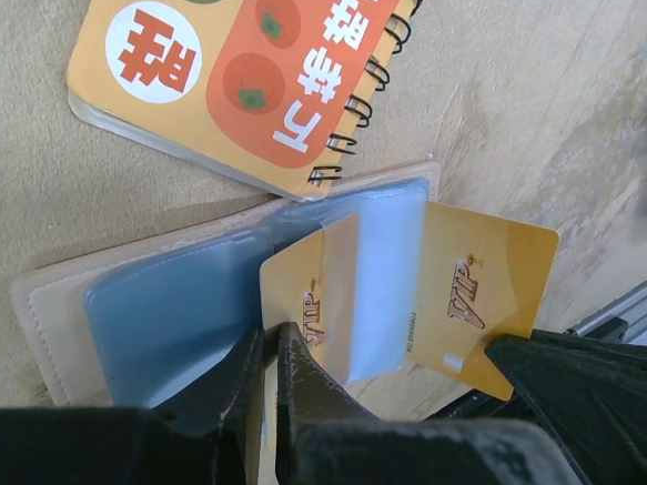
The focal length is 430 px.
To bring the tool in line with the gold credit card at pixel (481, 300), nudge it right.
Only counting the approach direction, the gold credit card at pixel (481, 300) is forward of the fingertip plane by 2.4 cm.
